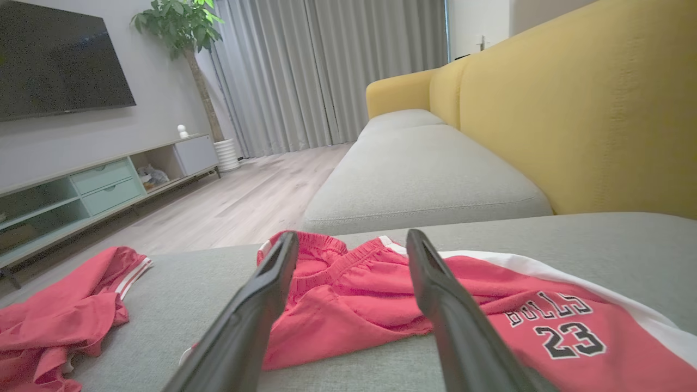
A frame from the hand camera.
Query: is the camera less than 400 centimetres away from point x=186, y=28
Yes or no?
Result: yes
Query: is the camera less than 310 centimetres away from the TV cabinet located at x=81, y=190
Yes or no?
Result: yes
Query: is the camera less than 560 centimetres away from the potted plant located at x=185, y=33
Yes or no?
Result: yes
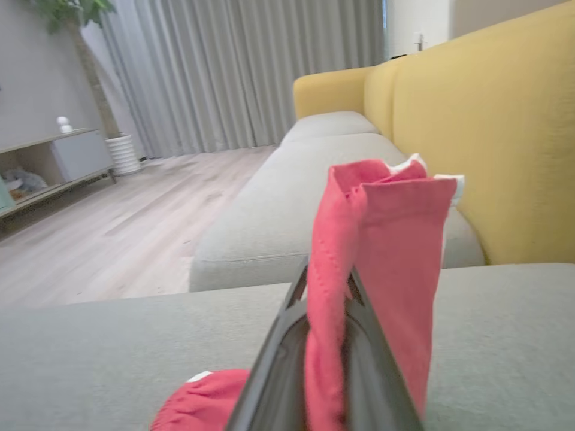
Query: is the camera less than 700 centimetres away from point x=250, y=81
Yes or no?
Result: yes
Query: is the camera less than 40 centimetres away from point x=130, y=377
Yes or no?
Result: yes
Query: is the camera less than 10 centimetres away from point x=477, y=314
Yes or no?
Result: no
